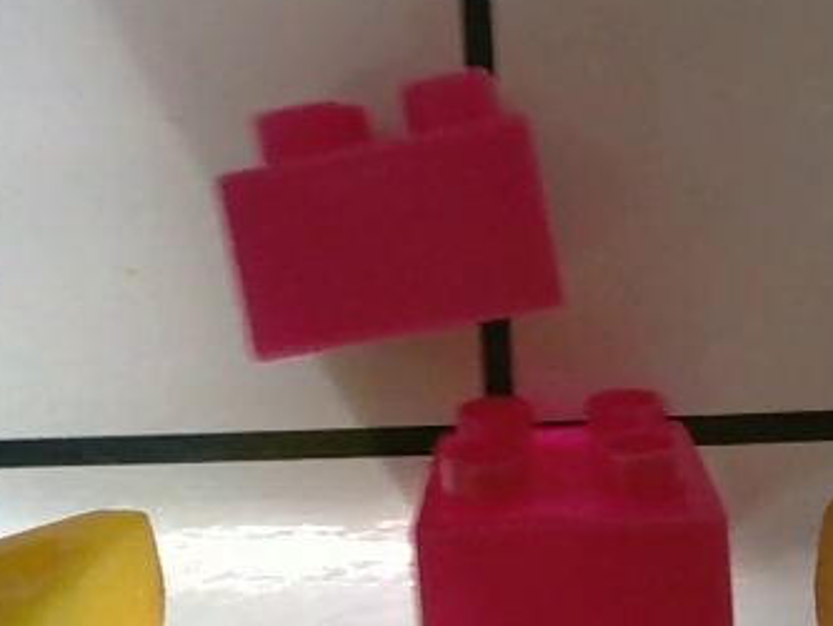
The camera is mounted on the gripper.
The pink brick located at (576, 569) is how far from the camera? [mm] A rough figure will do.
Around 95 mm
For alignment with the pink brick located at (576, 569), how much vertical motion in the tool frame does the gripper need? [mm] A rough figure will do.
2 mm down
